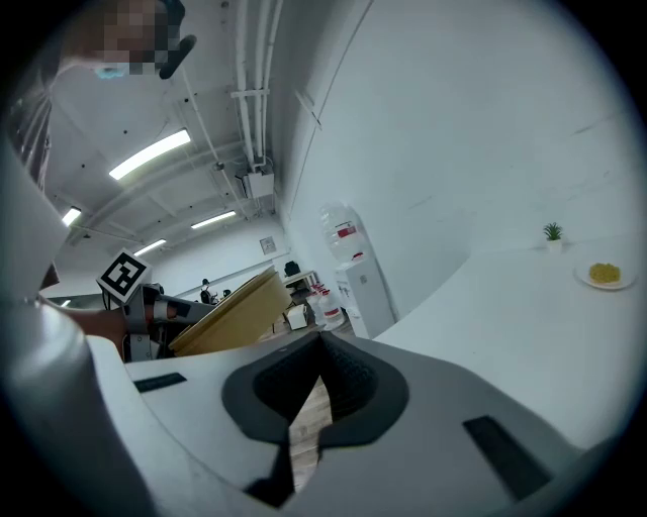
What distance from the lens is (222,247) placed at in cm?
484.9

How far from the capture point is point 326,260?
2408 mm

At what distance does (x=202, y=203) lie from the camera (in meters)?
3.640

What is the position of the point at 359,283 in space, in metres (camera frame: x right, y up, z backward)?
(0.294, -0.221, -1.154)

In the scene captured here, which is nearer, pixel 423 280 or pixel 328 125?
pixel 423 280

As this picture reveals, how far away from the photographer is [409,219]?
790mm

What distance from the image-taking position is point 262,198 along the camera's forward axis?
438.2 cm

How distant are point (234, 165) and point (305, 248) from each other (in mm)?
2511

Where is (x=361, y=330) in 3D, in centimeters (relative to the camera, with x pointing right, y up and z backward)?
(35.1, -66.9, -123.6)

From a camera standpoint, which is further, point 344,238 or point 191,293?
point 191,293

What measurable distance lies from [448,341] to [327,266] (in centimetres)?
224.6

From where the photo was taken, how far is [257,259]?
5179 mm

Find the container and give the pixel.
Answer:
(227, 315)

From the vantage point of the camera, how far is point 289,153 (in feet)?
7.208

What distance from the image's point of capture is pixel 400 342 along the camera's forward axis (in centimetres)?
28.6

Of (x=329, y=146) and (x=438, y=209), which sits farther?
(x=329, y=146)

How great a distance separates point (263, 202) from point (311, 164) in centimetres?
356.2

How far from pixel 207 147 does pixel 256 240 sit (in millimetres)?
3428
